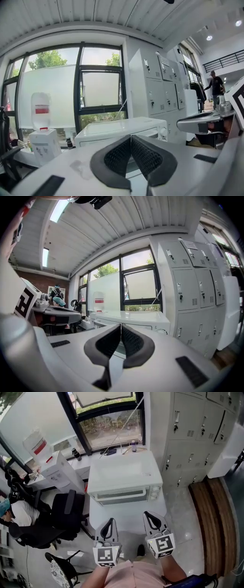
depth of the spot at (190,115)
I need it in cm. 94
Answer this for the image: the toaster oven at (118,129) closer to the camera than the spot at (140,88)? yes
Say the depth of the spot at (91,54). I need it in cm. 139
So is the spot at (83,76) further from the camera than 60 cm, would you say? yes
